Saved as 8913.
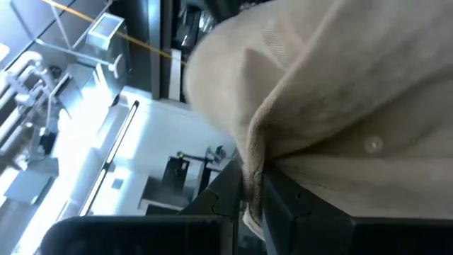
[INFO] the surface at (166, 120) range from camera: 4.7 m
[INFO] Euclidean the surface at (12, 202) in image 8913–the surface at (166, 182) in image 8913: 1.7 m
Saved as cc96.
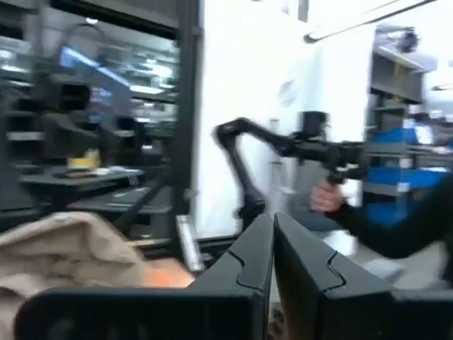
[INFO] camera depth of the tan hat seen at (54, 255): 0.4 m
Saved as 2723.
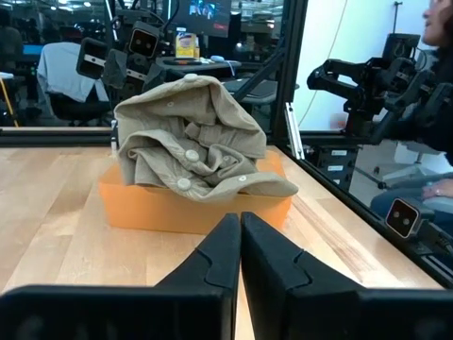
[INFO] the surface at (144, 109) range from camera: 0.4 m
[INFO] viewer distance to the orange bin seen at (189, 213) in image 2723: 0.4 m
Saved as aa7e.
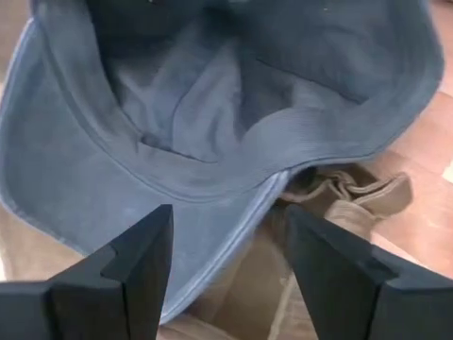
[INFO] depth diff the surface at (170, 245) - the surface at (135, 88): -0.1 m
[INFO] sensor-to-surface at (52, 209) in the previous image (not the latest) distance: 0.4 m
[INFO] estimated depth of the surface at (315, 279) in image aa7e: 0.1 m
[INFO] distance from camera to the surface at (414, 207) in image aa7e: 0.2 m
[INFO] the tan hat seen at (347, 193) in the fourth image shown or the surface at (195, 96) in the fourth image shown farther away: the surface at (195, 96) in the fourth image shown
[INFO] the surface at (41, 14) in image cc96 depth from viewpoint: 2.5 m
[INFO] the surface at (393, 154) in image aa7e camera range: 0.2 m
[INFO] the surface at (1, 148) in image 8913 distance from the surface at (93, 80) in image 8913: 1.3 m
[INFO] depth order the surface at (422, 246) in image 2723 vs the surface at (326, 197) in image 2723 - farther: the surface at (326, 197) in image 2723
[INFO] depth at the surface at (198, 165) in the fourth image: 0.2 m
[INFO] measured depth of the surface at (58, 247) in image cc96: 0.3 m
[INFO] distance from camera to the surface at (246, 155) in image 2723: 0.4 m
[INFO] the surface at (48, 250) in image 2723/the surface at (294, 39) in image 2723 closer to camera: the surface at (48, 250) in image 2723
